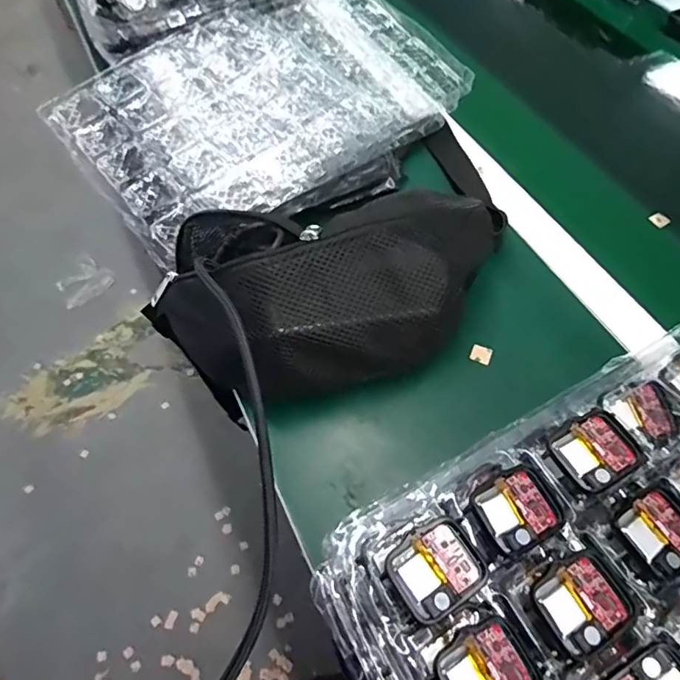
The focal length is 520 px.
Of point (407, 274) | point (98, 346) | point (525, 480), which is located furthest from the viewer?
point (98, 346)

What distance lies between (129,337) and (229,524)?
0.54m

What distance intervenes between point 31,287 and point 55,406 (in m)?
0.37

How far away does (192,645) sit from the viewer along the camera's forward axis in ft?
3.12

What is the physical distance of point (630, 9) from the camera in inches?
29.32

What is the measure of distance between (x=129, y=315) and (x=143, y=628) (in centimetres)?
70.8

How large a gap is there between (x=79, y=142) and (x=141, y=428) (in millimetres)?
792

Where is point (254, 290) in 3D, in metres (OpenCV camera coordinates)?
(-0.057, -0.033, 0.351)

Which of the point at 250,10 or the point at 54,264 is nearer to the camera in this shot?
the point at 250,10

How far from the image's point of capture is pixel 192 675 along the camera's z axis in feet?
3.03

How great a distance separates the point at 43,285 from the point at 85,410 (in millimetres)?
404

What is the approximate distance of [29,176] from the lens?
58.90 inches

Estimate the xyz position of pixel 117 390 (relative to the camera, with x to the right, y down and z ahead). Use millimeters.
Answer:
(-517, 118, 1237)

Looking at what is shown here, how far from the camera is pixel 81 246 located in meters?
1.43

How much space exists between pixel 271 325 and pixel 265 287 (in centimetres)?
2.6

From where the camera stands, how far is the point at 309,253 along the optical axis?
35.7 centimetres

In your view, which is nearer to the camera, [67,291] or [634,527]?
[634,527]

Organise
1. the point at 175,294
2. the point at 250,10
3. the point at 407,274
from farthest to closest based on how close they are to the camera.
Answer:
the point at 250,10, the point at 175,294, the point at 407,274

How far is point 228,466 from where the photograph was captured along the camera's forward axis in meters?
1.14

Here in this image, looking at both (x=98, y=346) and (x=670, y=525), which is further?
(x=98, y=346)

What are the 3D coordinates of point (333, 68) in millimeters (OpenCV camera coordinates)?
(-7, -293, 563)

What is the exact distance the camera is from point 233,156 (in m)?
0.49

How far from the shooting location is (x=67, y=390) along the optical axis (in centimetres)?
122.8
